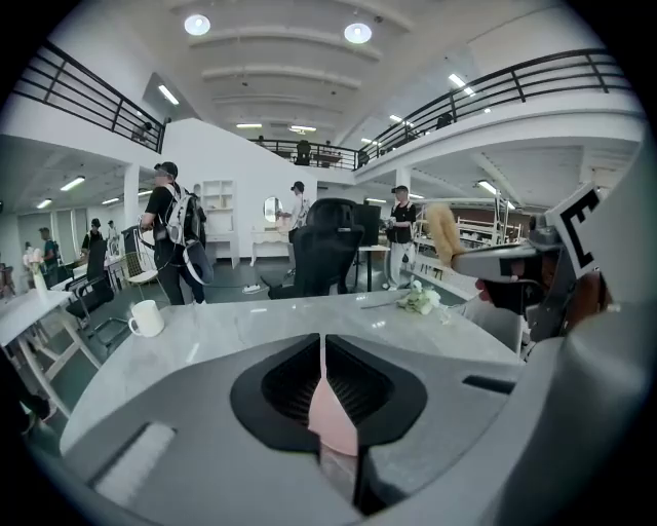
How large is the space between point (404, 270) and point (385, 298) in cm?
346.1

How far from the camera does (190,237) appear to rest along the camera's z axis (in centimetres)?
115.8

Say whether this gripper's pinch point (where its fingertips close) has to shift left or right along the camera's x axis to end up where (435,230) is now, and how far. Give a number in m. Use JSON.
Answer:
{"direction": "right", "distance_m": 0.137}

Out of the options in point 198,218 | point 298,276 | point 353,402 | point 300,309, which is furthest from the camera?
point 198,218

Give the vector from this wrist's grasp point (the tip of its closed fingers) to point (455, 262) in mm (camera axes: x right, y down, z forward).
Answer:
(159, -49, 56)

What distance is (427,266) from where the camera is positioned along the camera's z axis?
3.33m

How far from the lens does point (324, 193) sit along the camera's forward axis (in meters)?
5.02

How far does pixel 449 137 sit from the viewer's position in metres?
1.76

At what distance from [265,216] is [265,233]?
0.40 m

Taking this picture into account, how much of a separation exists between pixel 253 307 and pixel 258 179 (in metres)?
3.28

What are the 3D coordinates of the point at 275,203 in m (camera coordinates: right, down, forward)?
(-1.114, -1.224, 3.243)

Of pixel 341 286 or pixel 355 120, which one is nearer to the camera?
pixel 341 286

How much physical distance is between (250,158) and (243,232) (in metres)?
1.61

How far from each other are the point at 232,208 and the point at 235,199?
189 mm

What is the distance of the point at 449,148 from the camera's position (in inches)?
73.32

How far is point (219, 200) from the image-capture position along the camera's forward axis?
2764mm

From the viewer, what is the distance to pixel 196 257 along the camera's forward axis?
4.019ft

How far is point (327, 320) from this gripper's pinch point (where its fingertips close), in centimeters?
41.5

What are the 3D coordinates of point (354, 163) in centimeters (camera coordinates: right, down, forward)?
(96.0, -318.3, 466.3)

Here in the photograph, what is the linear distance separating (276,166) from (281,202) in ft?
2.67

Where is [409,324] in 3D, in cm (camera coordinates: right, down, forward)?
(28.1, 22.0, 46.4)

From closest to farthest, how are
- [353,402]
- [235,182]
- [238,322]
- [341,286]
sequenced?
[353,402] < [238,322] < [341,286] < [235,182]

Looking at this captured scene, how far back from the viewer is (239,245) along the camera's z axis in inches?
124.98

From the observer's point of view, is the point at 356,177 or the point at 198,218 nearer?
the point at 198,218

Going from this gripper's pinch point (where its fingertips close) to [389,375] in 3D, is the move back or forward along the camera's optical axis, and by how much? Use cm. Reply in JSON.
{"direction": "back", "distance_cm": 5.3}

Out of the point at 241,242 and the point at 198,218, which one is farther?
the point at 241,242

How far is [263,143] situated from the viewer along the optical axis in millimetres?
3956
